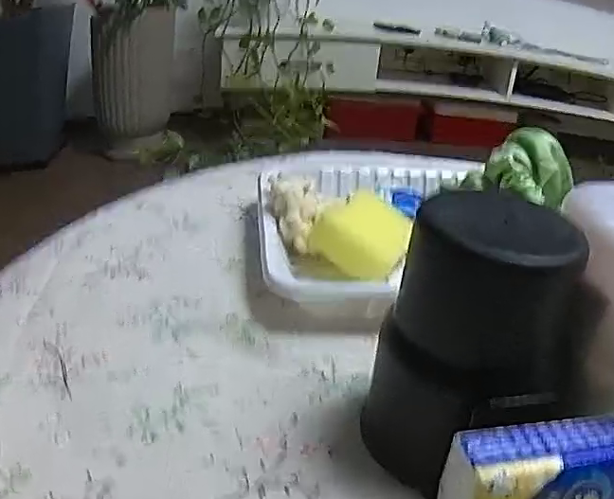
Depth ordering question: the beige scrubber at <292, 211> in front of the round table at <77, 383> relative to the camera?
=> No.
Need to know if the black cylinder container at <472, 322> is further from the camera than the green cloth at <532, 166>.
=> No.
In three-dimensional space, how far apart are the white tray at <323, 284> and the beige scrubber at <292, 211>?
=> Just about 8.5 cm.
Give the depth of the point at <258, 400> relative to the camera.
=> I'd say 28.0 cm.
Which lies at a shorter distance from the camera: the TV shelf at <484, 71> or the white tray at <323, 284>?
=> The white tray is in front.
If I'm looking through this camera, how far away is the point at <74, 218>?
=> Somewhere near 154.1 cm.
